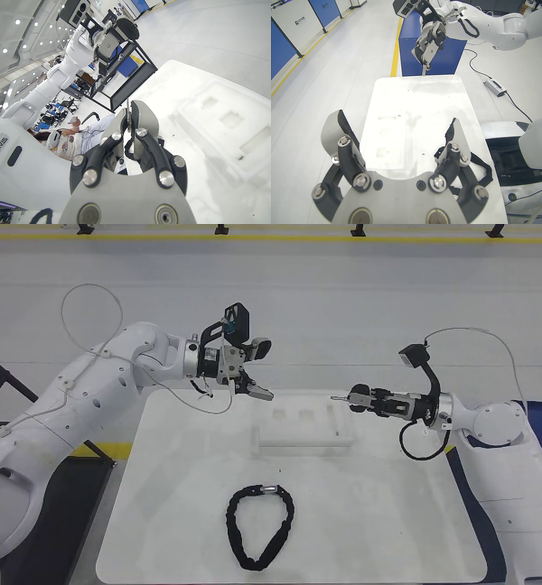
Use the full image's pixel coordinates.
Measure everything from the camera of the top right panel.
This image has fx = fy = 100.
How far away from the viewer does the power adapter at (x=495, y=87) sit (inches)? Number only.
49.8
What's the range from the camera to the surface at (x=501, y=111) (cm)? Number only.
115.8
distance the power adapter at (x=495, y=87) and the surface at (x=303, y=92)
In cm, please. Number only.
299.4
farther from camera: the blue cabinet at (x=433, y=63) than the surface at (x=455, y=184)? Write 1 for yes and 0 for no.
1
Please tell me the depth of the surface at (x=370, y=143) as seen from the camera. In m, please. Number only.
0.468
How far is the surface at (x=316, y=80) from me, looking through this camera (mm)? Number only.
1821
